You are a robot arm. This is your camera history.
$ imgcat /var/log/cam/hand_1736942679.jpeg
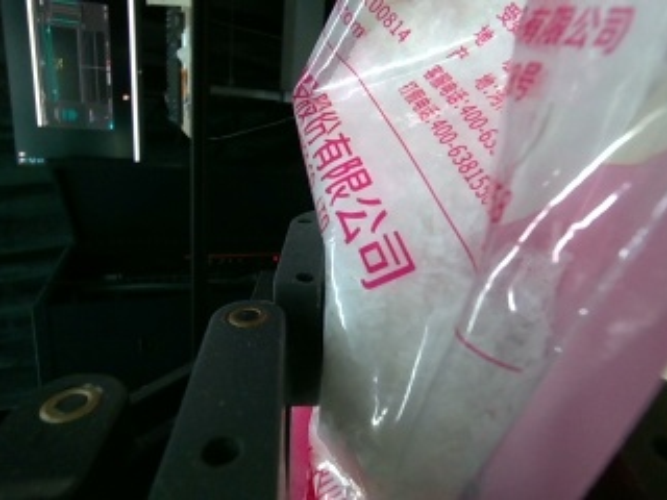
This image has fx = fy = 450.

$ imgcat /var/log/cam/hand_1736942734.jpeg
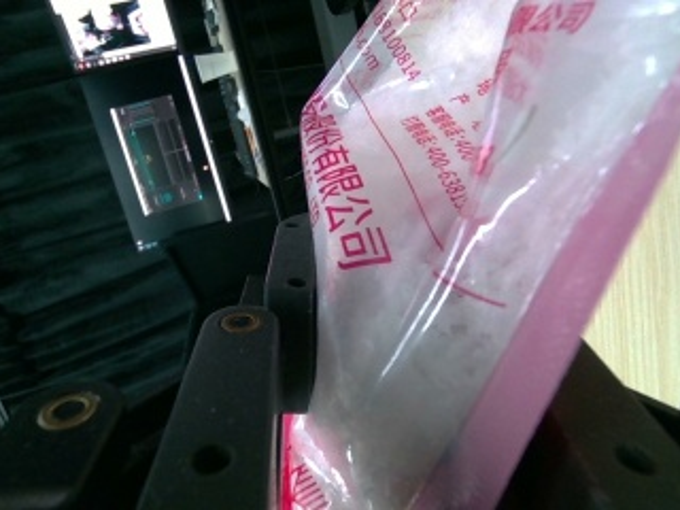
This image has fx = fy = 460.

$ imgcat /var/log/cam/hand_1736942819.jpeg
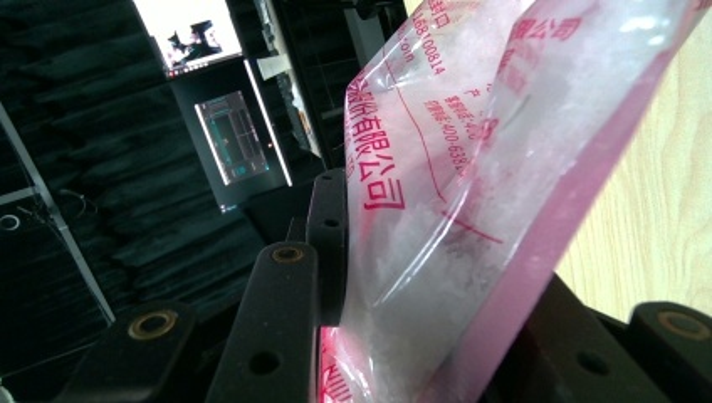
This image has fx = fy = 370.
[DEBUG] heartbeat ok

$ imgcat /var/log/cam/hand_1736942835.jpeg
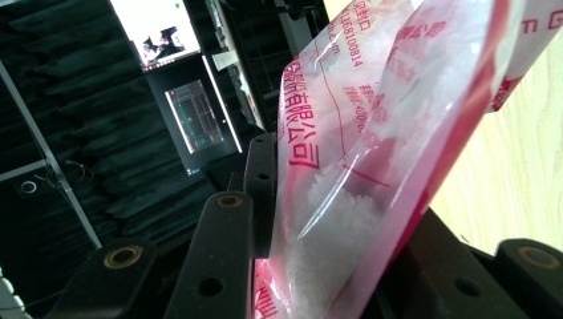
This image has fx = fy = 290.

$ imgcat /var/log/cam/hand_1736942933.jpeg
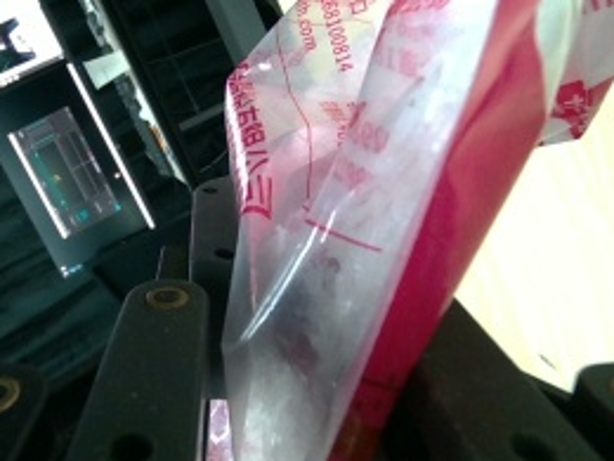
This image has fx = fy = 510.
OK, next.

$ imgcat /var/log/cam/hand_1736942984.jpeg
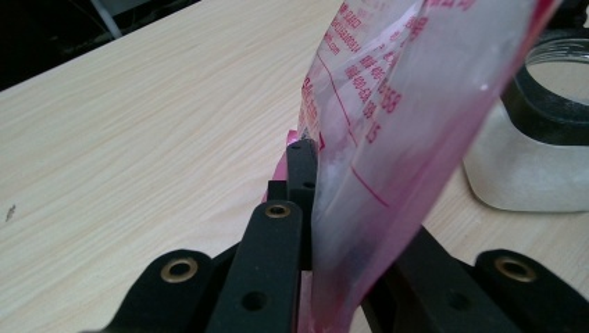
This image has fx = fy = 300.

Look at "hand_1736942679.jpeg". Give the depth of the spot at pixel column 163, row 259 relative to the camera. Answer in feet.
6.1 feet
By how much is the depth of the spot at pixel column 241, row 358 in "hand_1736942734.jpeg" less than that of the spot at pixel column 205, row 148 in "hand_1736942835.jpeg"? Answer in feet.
5.7 feet
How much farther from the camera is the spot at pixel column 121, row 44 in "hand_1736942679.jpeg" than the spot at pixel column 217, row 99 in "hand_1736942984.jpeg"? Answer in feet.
4.0 feet
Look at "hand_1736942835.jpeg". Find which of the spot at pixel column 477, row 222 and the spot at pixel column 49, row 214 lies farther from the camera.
the spot at pixel column 49, row 214
